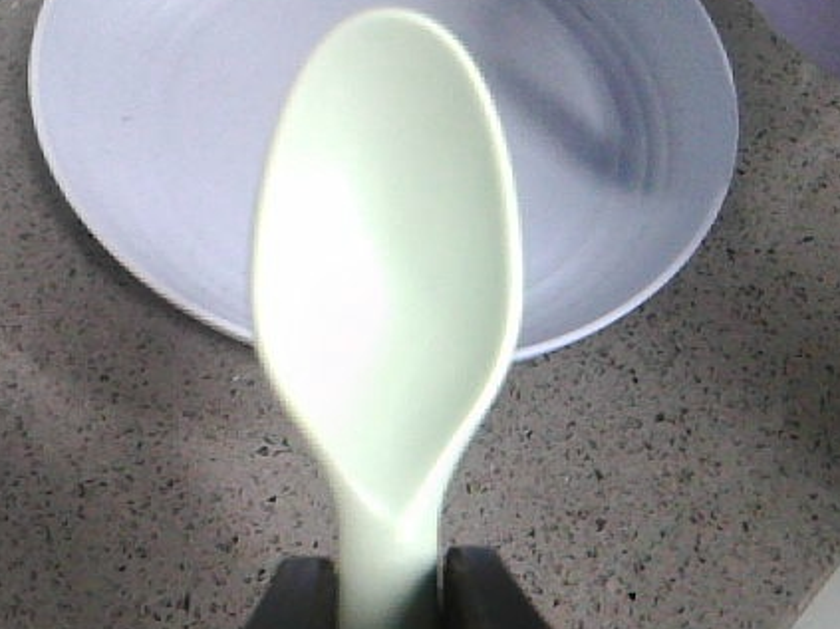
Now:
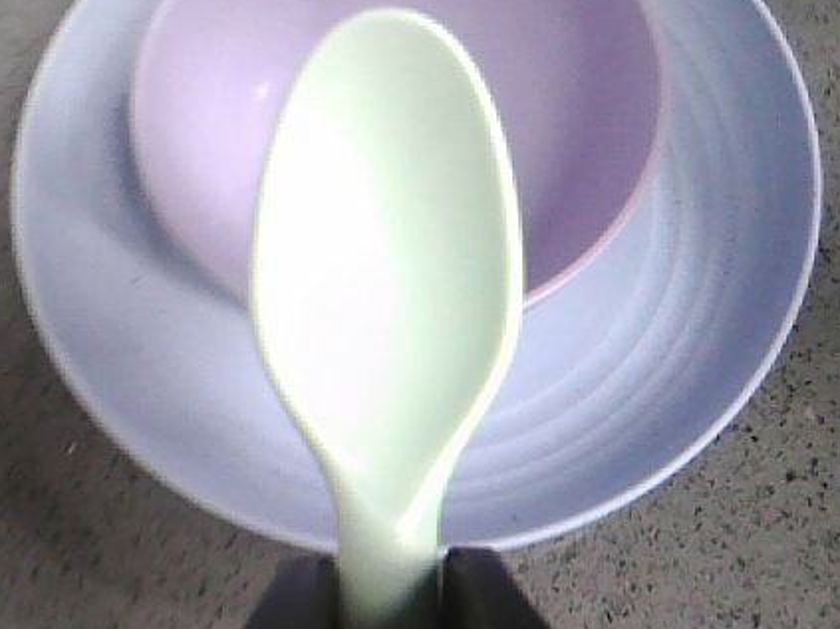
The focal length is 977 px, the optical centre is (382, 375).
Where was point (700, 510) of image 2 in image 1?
[572, 424]
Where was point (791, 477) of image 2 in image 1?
[660, 418]
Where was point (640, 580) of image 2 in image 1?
[505, 467]
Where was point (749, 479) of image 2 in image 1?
[622, 410]
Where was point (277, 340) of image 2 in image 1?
moved
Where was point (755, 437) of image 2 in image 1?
[636, 379]
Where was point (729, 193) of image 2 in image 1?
[658, 178]
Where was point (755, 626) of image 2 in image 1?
[598, 529]
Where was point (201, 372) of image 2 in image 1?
[163, 200]
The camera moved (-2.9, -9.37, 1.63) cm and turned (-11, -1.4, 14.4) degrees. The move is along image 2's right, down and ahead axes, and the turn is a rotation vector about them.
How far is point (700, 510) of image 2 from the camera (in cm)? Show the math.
Same point in image 1: (572, 424)
Lens distortion: small
With the camera's turn undone = (572, 424) rotated by (11, 1.4, -14.4) degrees = (582, 184)
Shift in y = 184 - 510 = -326 px
Pixels from centre = 184 - 375 = -191 px
Depth = (focal length * move down - pixels from centre * move ahead) / shift = (977 * (-9.37) - (-191) * 1.63) / (-326) = (-9154.49 - (-311.33)) / (-326) = -8843.16 / (-326) = 27.1 cm
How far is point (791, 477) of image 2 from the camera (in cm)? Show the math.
Same point in image 1: (660, 418)
Lens distortion: small
With the camera's turn undone = (660, 418) rotated by (11, 1.4, -14.4) degrees = (669, 155)
Shift in y = 155 - 477 = -322 px
Pixels from centre = 155 - 375 = -220 px
Depth = (focal length * move down - pixels from centre * move ahead) / shift = (977 * (-9.37) - (-220) * 1.63) / (-322) = (-9154.49 - (-358.6)) / (-322) = -8795.89 / (-322) = 27.3 cm
